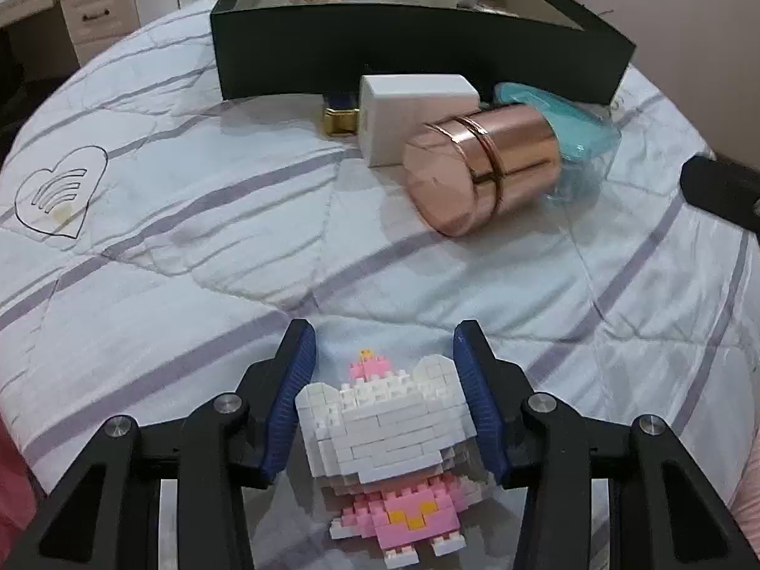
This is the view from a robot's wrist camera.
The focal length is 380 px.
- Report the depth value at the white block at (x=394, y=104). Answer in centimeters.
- 15.4 centimeters.
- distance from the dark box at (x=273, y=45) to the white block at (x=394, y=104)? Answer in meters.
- 0.081 meters.
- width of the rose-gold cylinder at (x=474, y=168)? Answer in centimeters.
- 4.0 centimeters.
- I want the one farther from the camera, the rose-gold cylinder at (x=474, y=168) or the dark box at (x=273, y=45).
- The dark box.
